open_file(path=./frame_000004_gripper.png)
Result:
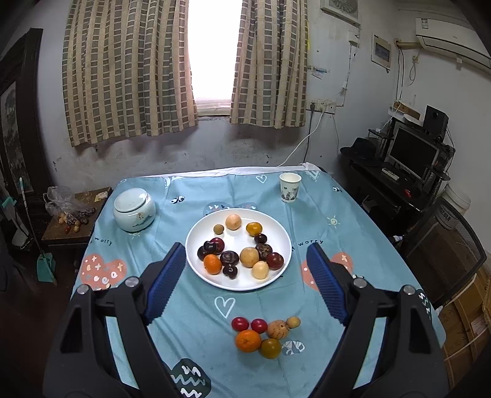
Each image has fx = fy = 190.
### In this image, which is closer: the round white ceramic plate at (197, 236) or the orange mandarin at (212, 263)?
the orange mandarin

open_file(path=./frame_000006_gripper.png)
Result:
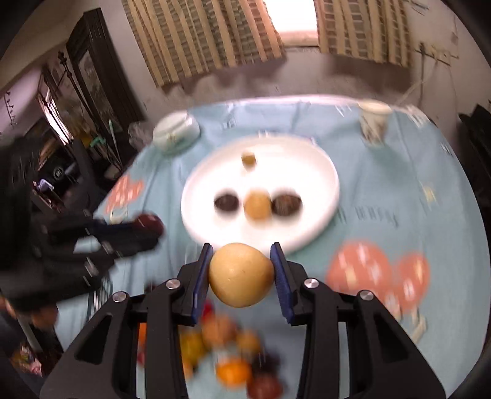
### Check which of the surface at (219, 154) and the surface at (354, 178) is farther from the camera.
the surface at (219, 154)

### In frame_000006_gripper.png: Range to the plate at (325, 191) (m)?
about 0.262 m

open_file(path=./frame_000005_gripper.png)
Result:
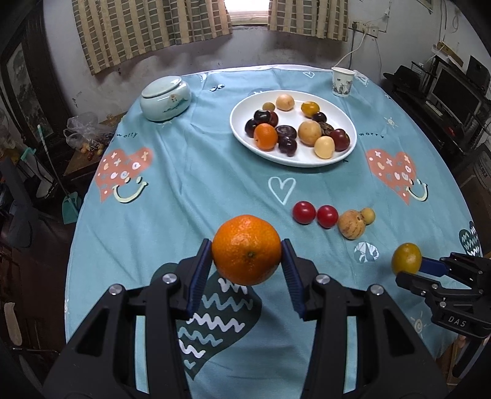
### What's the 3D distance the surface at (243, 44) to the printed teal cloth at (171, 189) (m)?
about 1.006 m

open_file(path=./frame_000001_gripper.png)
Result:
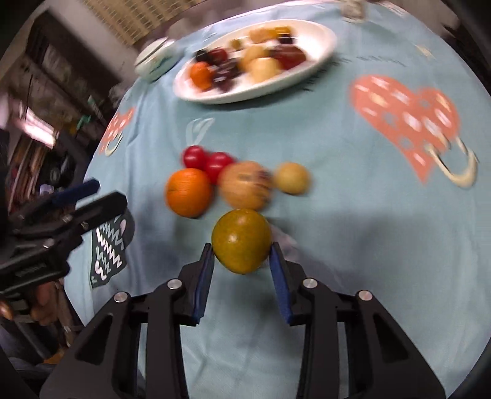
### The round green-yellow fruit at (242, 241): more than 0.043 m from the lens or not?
yep

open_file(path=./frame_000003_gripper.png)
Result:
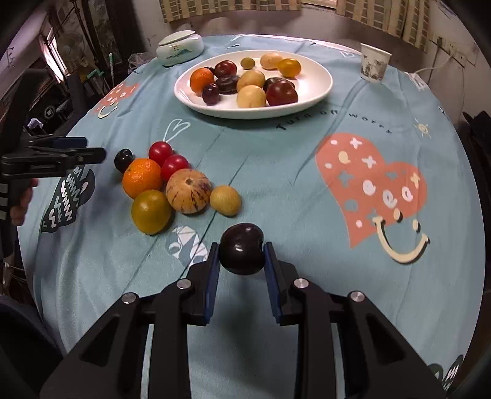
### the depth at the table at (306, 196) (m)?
about 0.171 m

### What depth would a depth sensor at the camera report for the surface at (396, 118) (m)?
about 0.210 m

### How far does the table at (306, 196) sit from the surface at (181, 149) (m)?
about 0.154 m

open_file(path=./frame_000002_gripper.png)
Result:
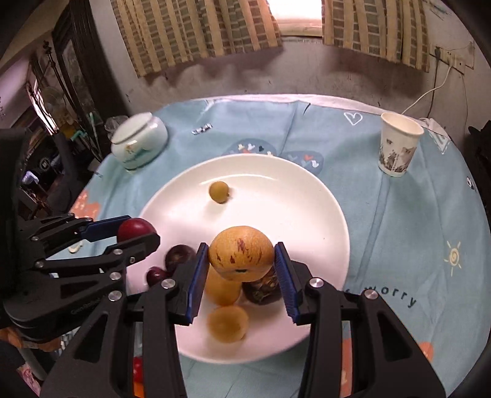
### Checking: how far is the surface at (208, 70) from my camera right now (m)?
about 0.837 m

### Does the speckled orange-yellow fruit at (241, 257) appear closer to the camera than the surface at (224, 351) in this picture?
yep

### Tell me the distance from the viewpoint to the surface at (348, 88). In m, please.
about 0.663 m

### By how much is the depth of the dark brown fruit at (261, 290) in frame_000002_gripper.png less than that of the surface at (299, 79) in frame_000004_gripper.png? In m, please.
0.745 m

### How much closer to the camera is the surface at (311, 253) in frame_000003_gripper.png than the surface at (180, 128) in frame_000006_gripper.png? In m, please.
0.295 m

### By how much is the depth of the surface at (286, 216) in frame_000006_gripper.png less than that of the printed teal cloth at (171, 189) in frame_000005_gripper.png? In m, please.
0.040 m

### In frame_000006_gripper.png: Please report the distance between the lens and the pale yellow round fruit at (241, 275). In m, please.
about 0.089 m

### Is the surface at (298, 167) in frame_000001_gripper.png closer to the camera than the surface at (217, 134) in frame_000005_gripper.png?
yep

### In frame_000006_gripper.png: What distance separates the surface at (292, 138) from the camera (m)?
about 0.340 m

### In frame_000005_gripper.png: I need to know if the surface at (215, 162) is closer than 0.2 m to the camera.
nope

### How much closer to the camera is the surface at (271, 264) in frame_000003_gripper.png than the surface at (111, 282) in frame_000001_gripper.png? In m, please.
0.113 m

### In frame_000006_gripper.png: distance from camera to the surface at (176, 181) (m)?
about 0.397 m

